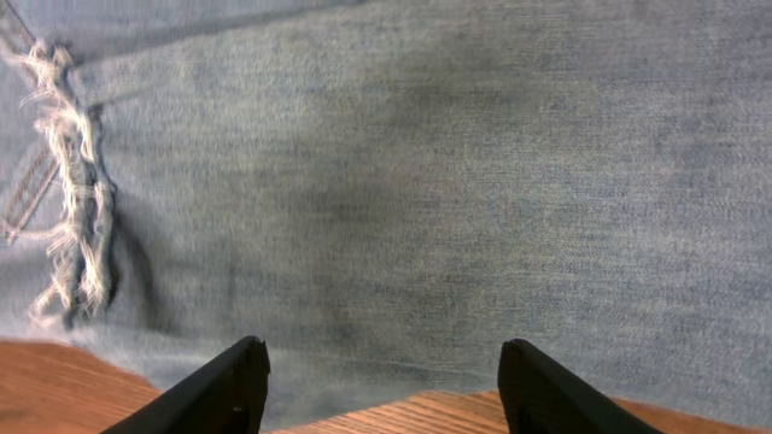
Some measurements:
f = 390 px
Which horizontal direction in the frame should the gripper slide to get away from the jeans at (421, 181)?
left
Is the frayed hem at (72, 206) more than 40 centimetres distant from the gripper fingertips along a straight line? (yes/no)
no
